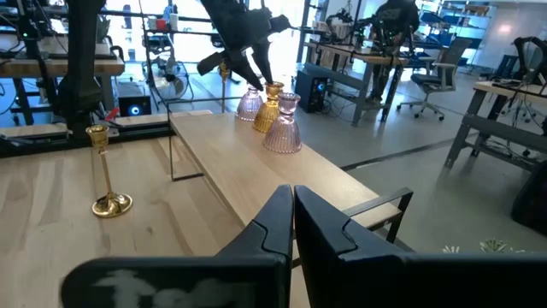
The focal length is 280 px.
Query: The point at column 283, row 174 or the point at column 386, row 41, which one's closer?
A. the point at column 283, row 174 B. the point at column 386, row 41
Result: A.
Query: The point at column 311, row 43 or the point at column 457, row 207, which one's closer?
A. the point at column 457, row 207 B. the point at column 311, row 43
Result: A.
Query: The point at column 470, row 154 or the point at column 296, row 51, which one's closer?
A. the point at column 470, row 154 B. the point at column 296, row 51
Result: A.
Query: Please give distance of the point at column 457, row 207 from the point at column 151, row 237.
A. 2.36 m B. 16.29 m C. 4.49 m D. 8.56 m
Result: A.
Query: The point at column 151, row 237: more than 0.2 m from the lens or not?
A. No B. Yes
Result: B.
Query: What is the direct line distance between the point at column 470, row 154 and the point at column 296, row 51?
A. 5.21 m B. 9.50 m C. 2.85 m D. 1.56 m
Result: C.
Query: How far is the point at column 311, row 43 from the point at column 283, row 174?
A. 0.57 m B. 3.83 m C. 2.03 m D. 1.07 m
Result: B.
